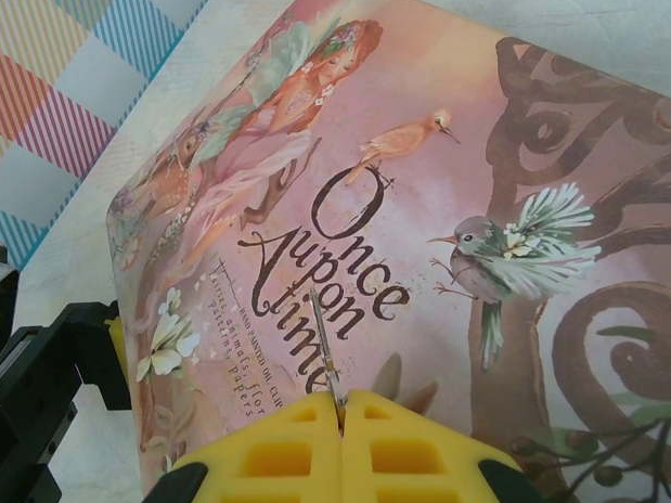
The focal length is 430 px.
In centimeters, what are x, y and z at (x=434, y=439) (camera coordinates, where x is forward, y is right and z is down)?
(7.0, 1.6, 3.1)

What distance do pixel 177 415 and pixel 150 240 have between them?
3.50 inches

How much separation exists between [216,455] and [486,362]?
5.7 cm

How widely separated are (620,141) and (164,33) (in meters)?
0.678

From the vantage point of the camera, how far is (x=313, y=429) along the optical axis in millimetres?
73

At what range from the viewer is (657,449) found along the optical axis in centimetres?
6.9

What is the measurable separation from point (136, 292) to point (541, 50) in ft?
0.571

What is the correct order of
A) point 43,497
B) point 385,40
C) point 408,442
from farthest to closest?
point 43,497 > point 385,40 > point 408,442

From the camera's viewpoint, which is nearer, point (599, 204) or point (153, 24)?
point (599, 204)

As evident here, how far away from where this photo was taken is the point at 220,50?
47.4 centimetres

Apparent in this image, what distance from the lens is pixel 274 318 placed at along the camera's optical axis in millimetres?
132

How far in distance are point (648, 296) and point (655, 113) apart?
42 mm

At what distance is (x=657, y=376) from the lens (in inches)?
2.87

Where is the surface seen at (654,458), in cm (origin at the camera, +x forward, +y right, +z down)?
(6.9, 5.2, 3.4)

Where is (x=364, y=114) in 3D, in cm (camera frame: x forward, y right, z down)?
(14.8, 1.0, -4.7)

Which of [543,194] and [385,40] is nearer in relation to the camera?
[543,194]

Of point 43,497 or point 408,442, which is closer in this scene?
point 408,442

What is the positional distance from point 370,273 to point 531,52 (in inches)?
2.98

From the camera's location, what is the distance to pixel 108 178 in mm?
501

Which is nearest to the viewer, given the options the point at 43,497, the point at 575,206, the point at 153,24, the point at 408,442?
the point at 408,442

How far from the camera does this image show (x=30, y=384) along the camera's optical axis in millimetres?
181

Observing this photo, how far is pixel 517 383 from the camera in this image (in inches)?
3.35

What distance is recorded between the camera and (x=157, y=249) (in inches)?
7.42
